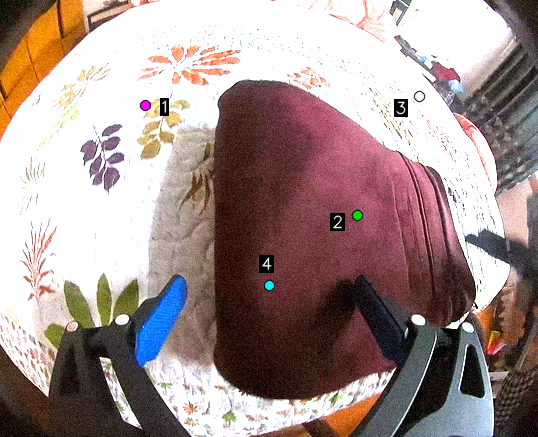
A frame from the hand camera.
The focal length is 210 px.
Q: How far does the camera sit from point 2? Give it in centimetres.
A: Roughly 13.4 cm from the viewpoint.
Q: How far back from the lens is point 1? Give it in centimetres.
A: Close to 18.8 cm.
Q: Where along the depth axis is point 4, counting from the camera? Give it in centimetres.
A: Close to 11.0 cm.
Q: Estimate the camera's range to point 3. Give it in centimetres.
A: Point 3 sits about 45.4 cm away.
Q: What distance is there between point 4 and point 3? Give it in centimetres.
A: roughly 74.8 cm
